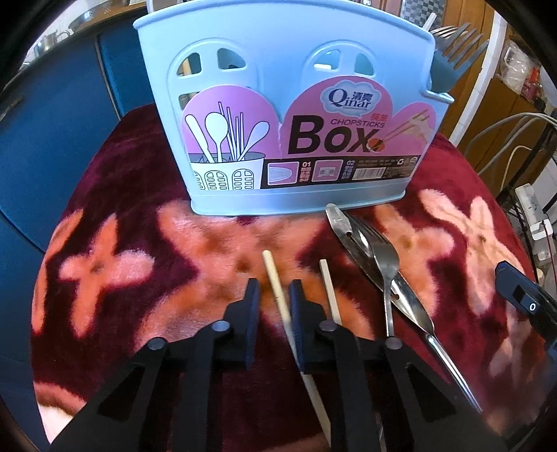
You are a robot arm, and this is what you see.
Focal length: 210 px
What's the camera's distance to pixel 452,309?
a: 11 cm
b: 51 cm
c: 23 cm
a

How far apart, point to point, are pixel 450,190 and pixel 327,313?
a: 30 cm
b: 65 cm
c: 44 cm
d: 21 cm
d

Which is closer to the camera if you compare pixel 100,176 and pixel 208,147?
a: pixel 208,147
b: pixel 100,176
a

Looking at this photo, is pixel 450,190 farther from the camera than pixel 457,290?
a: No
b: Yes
b

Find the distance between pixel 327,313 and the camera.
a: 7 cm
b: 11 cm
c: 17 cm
b

